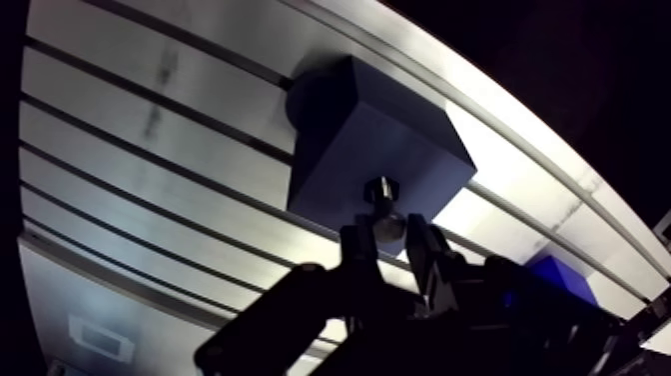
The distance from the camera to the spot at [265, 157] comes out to 26.9 cm.
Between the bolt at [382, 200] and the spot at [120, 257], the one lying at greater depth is the spot at [120, 257].
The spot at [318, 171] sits 19.0 cm from the camera.
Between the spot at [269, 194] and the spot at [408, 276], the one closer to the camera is the spot at [269, 194].
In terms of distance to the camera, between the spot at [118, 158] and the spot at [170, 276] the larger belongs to the spot at [170, 276].
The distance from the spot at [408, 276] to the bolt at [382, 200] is 18.8 cm.
